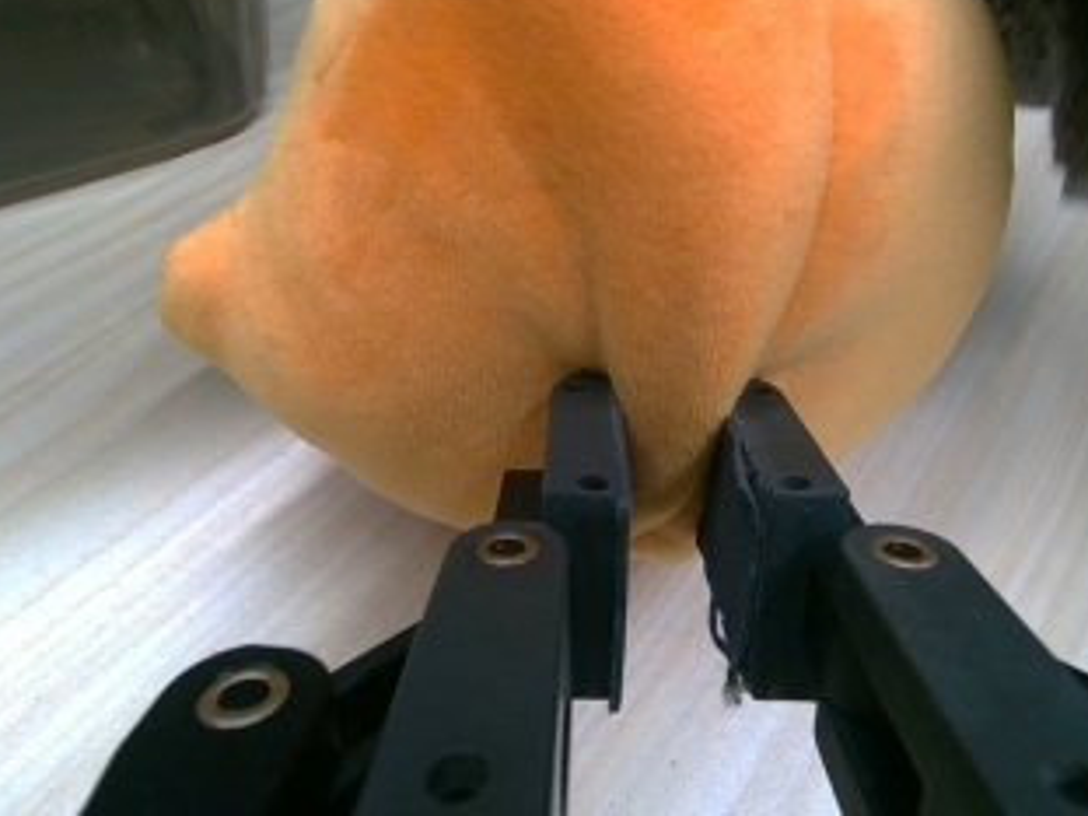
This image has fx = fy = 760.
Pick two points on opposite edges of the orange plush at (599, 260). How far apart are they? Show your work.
Physical size ~ 14.8 cm
Edges: (169, 260), (991, 260)
Size in pixels = 991 - 169 = 822 px
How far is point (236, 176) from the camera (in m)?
0.207
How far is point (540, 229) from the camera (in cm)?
9.2
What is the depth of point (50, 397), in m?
0.161
